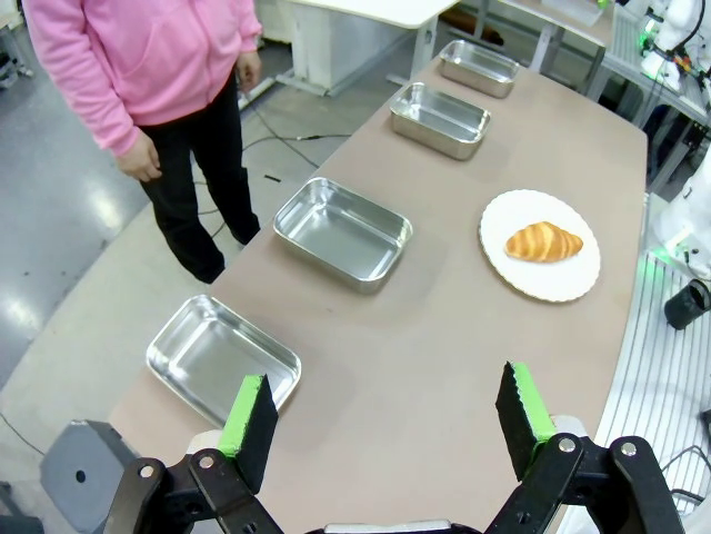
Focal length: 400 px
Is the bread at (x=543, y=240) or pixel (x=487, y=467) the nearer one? Pixel (x=487, y=467)
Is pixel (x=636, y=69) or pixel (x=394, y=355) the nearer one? Pixel (x=394, y=355)
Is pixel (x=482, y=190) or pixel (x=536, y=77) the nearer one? Pixel (x=482, y=190)
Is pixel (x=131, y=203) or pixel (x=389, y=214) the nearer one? Pixel (x=389, y=214)
